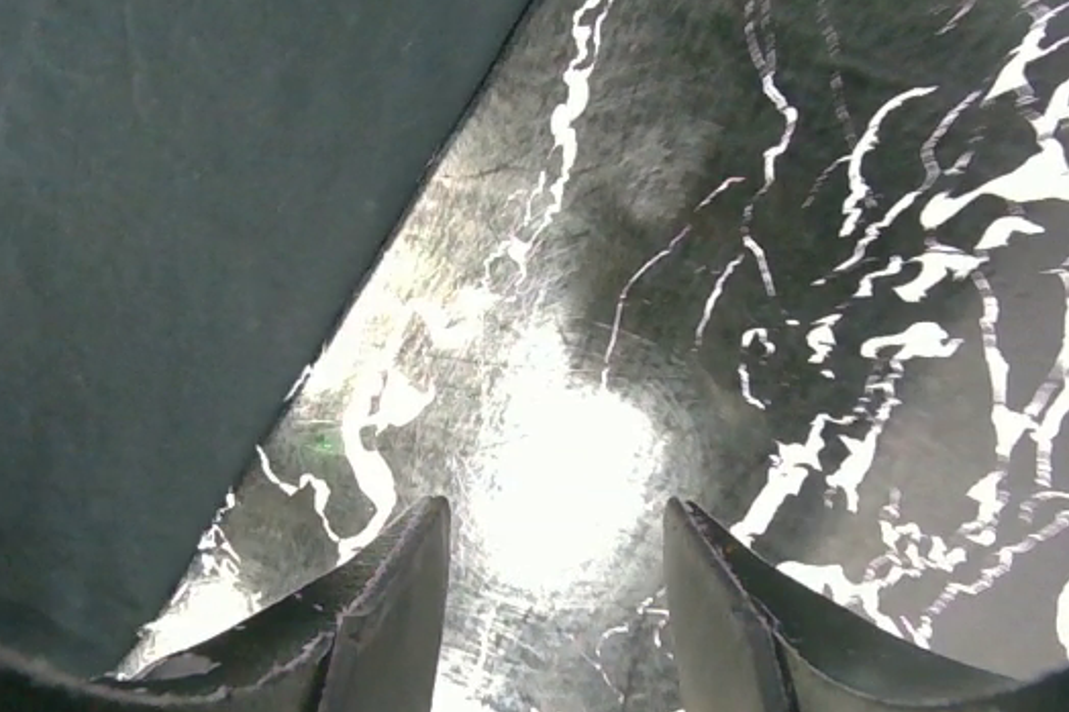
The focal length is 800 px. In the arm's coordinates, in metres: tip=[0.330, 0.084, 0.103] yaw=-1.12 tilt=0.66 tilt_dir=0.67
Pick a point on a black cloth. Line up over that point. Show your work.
Black cloth: pixel (176, 123)
Spot straight below the gripper: (607, 408)
Gap right in the picture ≈ -0.129 m
Gap up in the picture ≈ 0.085 m
Picture right, in the arm's axes = (cos(yaw), sin(yaw)) = (cos(-1.12), sin(-1.12)) = (0.436, -0.900)
Picture up, in the arm's axes = (-sin(yaw), cos(yaw)) = (0.900, 0.436)
Move = gap right × picture right + gap up × picture up = -0.129 × (0.436, -0.900) + 0.085 × (0.900, 0.436) = (0.020, 0.153) m
Target = tip + move = (0.330, 0.084) + (0.020, 0.153) = (0.350, 0.237) m
Length of the move = √(0.020² + 0.153²) = 0.154 m
Lined up before moving (within 0.02 m)? 0.154 ≥ 0.02, so no
